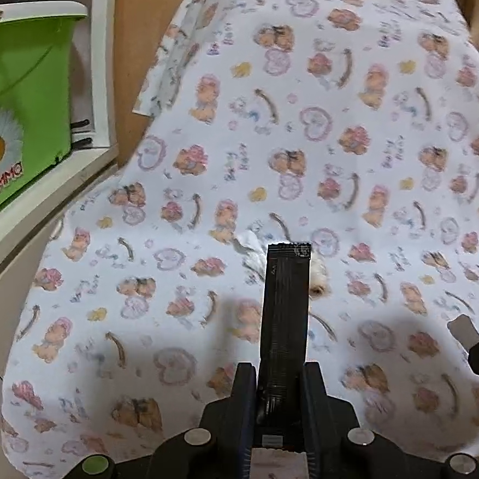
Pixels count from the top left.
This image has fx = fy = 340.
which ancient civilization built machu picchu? machu picchu was built by the inca in what is now peru.
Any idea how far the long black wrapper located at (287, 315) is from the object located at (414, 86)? ~29.6 centimeters
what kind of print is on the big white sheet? it has a repeating print of teddy bears, hearts and other small cartoon pictures.
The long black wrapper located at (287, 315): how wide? ~1.9 centimeters
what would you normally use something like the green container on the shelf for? a container like that is normally used for holding or storing things.
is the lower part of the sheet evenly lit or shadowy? shadowy
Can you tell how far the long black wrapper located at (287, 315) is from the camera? ~14.3 centimeters
